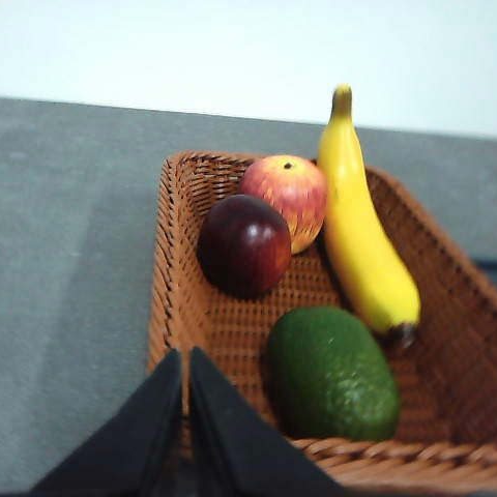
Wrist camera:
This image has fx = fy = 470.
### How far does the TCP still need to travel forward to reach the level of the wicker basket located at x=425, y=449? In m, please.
It's 0.033 m.

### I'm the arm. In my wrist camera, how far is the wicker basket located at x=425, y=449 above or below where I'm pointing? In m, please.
Shift 0.061 m down to line up.

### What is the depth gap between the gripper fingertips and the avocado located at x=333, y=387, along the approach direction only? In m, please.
Looks like 0.065 m.

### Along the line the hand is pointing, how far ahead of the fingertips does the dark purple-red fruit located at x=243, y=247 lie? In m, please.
Approximately 0.171 m.

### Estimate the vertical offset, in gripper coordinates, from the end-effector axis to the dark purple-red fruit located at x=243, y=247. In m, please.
The up/down offset of the dark purple-red fruit located at x=243, y=247 from the tool axis, in the gripper's own frame, is 0.031 m down.

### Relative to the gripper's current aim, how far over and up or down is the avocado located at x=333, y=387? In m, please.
The move is 0.063 m to the right and 0.056 m down.

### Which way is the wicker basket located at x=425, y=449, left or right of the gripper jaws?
Looks like right.

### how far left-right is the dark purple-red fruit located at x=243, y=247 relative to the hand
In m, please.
Close to 0.035 m to the right.

